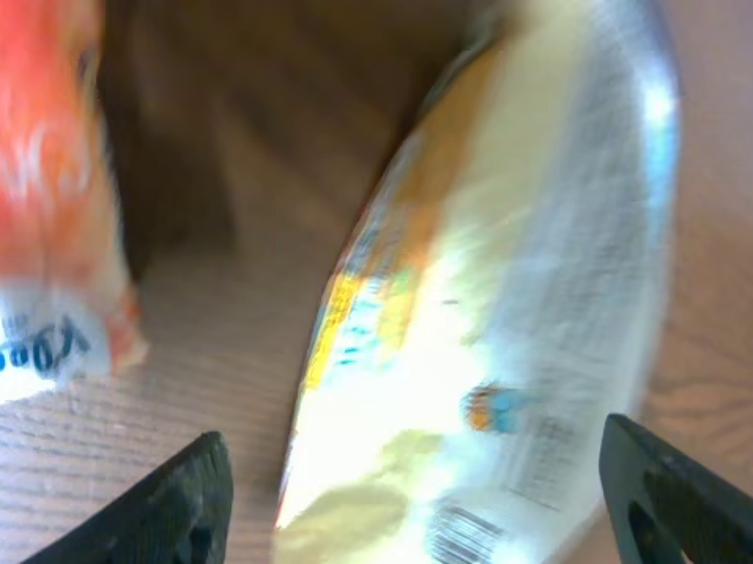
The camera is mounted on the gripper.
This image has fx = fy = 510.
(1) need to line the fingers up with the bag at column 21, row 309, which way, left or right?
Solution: Left
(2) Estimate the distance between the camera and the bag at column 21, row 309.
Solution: 84 millimetres
